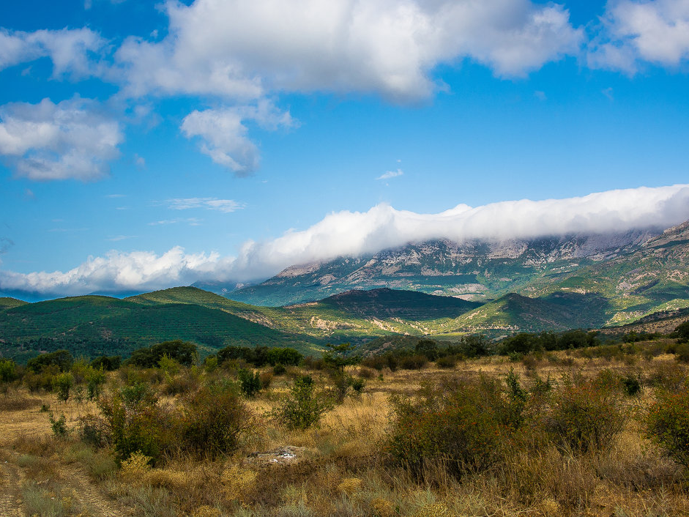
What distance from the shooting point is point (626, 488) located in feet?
20.5

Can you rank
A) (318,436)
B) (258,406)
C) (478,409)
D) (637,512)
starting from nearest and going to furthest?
(637,512) → (478,409) → (318,436) → (258,406)

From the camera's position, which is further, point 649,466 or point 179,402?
point 179,402

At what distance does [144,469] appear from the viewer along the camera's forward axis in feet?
32.1

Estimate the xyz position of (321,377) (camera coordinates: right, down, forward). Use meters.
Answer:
(-1.56, 8.66, 29.81)

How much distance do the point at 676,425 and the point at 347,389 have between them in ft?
64.9

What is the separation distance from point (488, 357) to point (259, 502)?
153ft

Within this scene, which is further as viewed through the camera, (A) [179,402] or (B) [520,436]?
(A) [179,402]

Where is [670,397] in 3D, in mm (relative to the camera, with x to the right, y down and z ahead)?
(5510, 2364, 6658)

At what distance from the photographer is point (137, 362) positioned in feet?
183

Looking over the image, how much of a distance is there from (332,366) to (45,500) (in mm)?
26433

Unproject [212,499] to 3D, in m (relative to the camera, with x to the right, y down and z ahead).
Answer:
(-2.56, 4.73, 8.21)

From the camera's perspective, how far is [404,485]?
7503 millimetres

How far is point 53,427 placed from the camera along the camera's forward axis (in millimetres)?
15811

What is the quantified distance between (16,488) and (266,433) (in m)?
6.41

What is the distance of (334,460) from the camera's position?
9920 mm

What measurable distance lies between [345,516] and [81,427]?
13081 millimetres

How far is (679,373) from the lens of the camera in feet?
26.9

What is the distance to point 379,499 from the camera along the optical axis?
6653 millimetres

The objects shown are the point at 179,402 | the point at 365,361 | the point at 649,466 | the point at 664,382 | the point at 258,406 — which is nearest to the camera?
the point at 649,466

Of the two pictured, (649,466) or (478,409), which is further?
(478,409)

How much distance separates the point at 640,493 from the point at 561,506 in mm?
1163

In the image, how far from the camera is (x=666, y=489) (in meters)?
6.10
